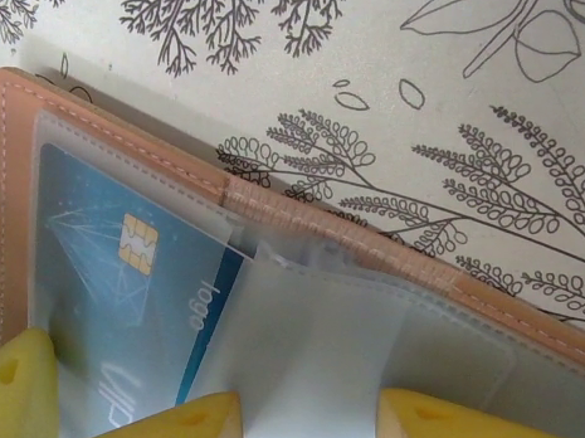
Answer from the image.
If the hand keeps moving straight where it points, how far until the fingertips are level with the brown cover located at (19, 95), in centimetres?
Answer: Approx. 3.5cm.
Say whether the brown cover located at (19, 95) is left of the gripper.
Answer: Yes
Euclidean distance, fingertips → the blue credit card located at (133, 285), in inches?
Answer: It measures 1.7in.
